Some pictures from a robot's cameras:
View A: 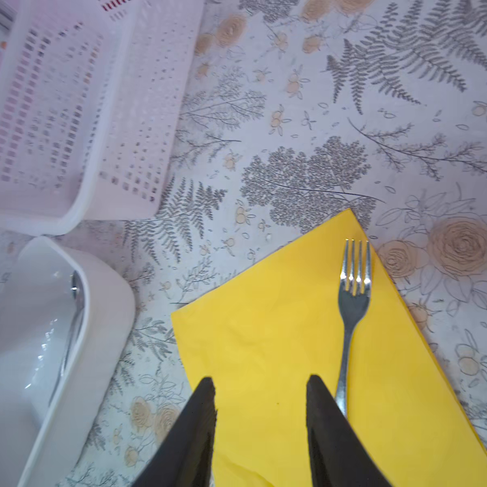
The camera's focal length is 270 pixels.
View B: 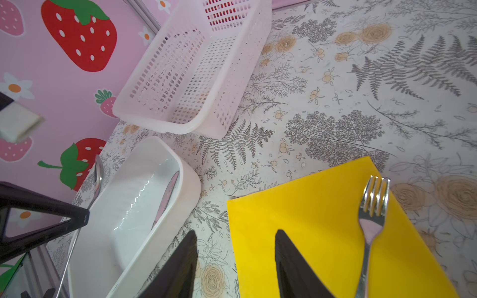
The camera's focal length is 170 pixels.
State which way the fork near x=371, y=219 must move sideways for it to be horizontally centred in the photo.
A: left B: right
A

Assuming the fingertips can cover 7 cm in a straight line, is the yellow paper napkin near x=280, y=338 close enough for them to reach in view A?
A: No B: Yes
A

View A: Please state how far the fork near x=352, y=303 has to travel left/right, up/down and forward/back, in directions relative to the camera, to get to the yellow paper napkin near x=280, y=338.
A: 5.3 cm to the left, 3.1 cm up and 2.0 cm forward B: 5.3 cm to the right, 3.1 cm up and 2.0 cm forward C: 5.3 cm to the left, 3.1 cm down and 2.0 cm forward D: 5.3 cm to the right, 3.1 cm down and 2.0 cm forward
C

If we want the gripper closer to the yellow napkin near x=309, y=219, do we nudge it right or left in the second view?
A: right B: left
A

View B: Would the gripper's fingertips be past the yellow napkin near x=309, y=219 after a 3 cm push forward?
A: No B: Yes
A

